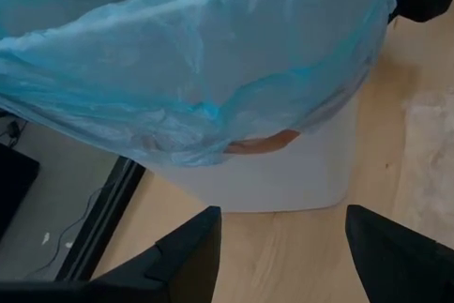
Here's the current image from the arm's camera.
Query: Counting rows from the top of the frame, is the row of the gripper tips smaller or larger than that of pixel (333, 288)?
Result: Smaller.
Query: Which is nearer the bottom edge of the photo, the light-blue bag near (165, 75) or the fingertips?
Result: The fingertips.
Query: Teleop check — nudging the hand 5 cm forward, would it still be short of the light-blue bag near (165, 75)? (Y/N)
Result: N.
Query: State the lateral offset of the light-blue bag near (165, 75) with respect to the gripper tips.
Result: 5.0 cm left.
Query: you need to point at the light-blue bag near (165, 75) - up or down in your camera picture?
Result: Up.
